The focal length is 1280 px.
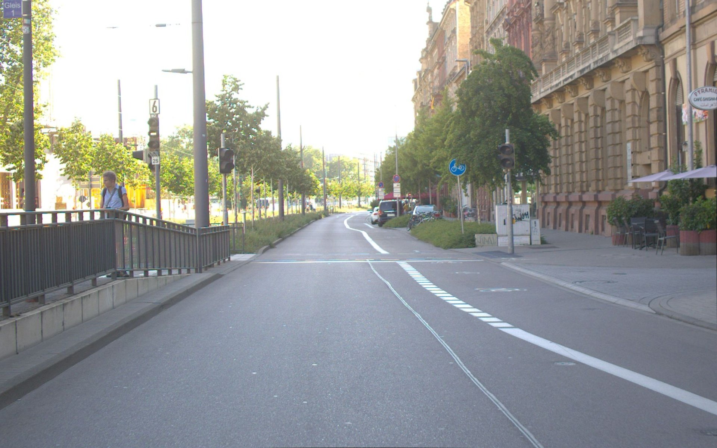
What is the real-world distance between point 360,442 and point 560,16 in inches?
2127

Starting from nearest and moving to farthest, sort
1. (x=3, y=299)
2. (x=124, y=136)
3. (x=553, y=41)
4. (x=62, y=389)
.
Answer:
(x=62, y=389) < (x=3, y=299) < (x=553, y=41) < (x=124, y=136)

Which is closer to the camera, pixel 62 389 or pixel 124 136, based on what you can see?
pixel 62 389

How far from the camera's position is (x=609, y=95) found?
4852cm

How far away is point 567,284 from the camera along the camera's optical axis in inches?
909

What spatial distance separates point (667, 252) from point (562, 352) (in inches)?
802

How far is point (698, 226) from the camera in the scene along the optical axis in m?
31.0

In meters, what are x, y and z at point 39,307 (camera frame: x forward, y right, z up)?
(12.98, -3.22, -0.88)

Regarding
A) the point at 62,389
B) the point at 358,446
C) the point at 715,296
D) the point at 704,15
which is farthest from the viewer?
the point at 704,15

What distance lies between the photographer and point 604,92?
4855cm

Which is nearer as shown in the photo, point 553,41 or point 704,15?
point 704,15

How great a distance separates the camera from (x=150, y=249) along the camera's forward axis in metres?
19.7

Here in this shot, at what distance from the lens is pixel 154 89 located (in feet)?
104

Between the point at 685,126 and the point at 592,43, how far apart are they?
15.3 metres

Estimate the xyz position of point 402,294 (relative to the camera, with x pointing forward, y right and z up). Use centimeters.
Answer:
(2077, 75, -120)

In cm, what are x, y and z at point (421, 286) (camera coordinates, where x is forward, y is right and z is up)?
(2268, 115, -117)

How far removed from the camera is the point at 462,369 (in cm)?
1160

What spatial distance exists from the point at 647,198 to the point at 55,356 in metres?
34.2

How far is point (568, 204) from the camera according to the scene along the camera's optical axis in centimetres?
6000

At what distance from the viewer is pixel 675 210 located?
1401 inches

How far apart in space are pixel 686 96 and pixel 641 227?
13.6 ft

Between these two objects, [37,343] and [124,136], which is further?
[124,136]

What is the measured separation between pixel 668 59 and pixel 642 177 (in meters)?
5.16
